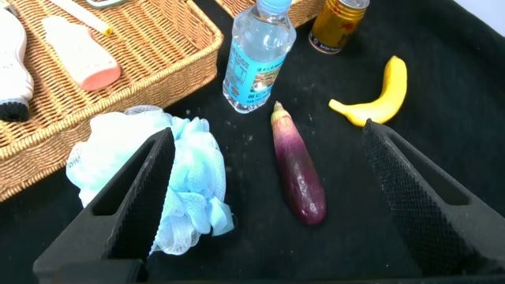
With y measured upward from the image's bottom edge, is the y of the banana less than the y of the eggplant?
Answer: No
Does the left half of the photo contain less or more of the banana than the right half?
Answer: Less
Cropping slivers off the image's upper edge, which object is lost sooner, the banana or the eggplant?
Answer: The banana
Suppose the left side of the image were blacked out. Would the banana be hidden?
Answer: No
